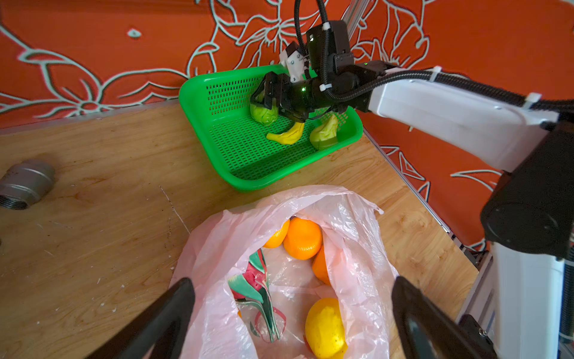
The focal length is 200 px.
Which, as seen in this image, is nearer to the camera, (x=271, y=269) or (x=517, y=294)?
(x=517, y=294)

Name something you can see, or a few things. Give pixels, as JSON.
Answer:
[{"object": "metal pipe fitting", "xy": [24, 183]}]

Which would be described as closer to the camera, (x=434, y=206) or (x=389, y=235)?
(x=389, y=235)

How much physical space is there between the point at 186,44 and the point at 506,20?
26.03 inches

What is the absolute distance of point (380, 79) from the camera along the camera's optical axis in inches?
10.94

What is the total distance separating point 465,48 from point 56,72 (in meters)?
0.82

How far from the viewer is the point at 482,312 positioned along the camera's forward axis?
455 mm

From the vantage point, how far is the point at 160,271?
318 millimetres

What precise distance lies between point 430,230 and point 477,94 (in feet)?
1.37

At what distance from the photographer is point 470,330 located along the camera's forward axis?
42.4 centimetres

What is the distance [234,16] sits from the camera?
17.66 inches

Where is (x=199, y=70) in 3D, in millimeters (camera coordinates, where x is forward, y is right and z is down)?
(496, -227, -234)

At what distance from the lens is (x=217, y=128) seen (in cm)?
47.8

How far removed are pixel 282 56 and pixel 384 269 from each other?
0.43 m

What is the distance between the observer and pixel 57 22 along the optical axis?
0.31 m

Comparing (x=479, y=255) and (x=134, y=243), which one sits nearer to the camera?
(x=134, y=243)

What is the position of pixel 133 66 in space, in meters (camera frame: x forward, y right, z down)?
(0.410, -0.324, -0.202)

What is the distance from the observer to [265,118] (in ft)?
1.62
